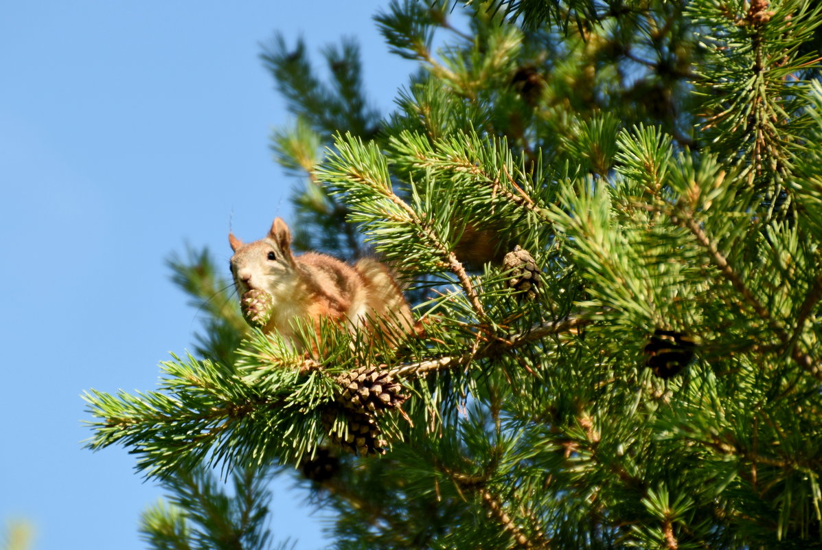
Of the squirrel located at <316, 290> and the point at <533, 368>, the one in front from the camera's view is the point at <533, 368>.
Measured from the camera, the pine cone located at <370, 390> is 661 millimetres away.
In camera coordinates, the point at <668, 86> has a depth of 1075 millimetres.
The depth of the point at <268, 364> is 652 millimetres.
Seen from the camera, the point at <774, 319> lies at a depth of 597 millimetres.
